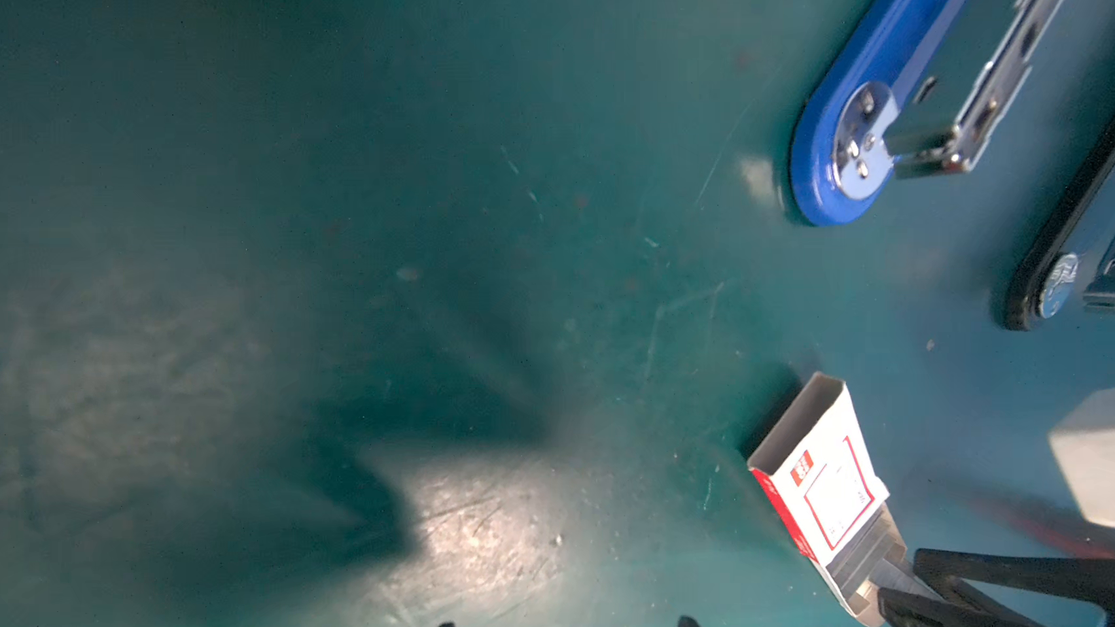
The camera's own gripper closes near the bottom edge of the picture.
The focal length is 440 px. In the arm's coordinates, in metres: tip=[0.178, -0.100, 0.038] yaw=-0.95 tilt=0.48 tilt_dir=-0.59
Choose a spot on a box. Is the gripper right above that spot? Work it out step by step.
Box: pixel (811, 463)
Going straight down, the gripper lands at: (514, 538)
Offset right in the picture ~ 0.097 m
Offset up in the picture ~ 0.005 m
Picture right, in the arm's axes = (cos(yaw), sin(yaw)) = (cos(-0.95), sin(-0.95)) = (0.582, -0.813)
Picture up, in the arm's axes = (-sin(yaw), cos(yaw)) = (0.813, 0.582)
Move = offset right * picture right + offset up * picture up = 0.097 * (0.582, -0.813) + 0.005 * (0.813, 0.582) = (0.061, -0.076) m
Goal = tip + move = (0.178, -0.100) + (0.061, -0.076) = (0.239, -0.176) m
Length of the move = sqrt(0.061**2 + (-0.076)**2) = 0.097 m
Lined up (within 0.02 m)? 0.097 >= 0.02, so no
